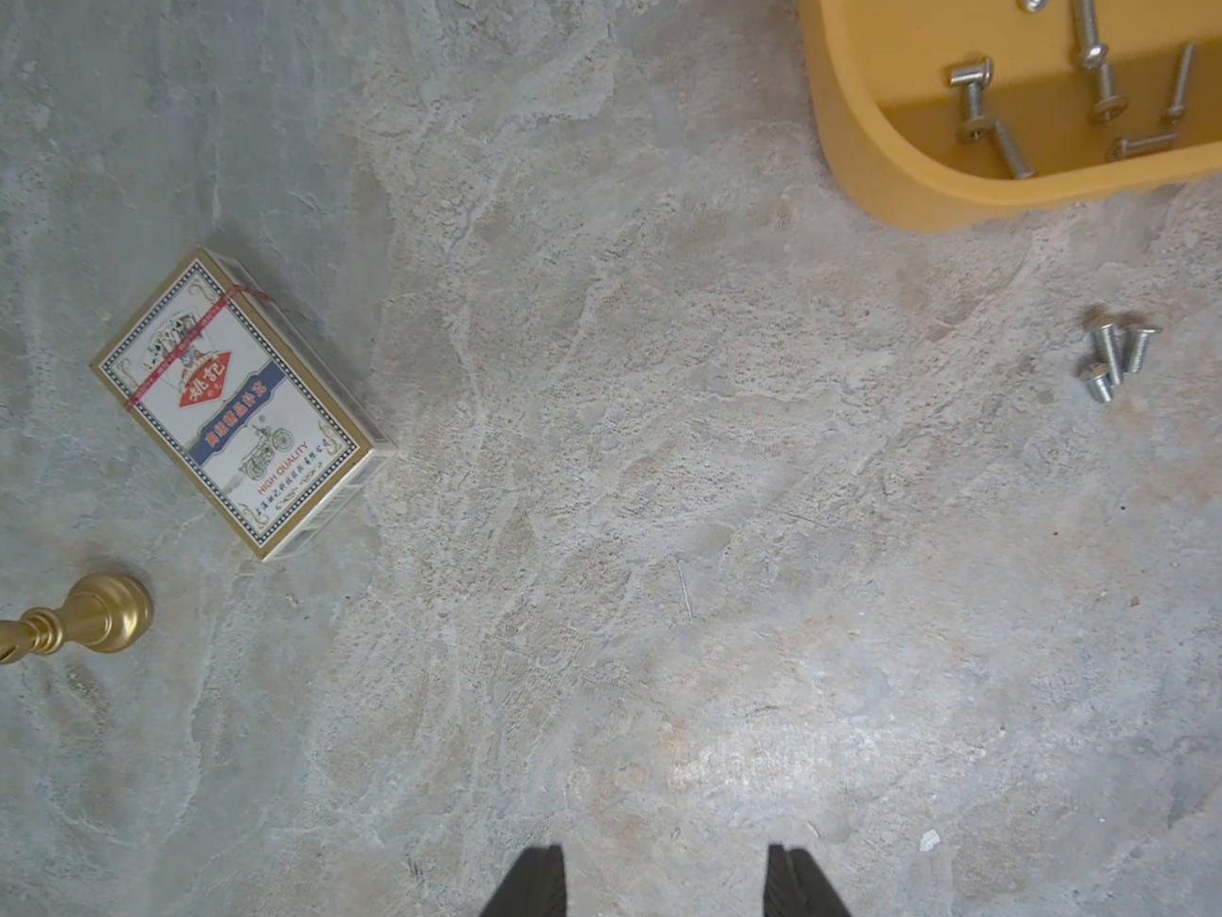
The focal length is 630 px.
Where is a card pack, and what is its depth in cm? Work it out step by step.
Position in the image: (237, 403)
Edges: (177, 462), (305, 346)
Apparent size = √((305 − 177)² + (462 − 346)²) = 173 px
Actual size ≈ 5.9 cm
Depth = focal length × actual size / apparent size = 630 × 5.9 / 173 = 21.5 cm
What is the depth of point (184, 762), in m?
0.251
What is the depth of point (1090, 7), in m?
0.207
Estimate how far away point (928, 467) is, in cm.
23.1
